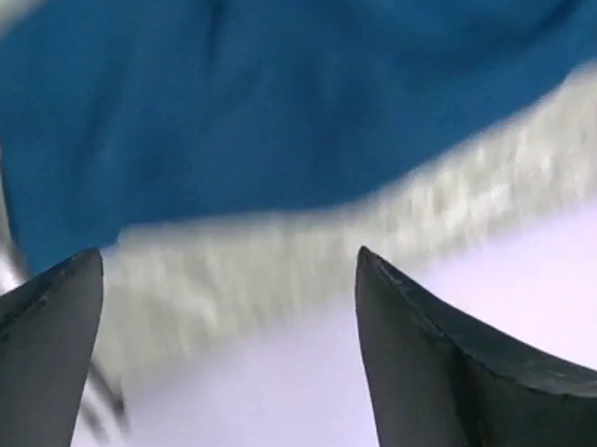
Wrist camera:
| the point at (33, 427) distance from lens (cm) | 10 |
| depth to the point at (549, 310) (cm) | 42 |
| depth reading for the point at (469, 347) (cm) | 9 |
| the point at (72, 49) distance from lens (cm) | 24 |
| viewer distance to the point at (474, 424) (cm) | 7 |
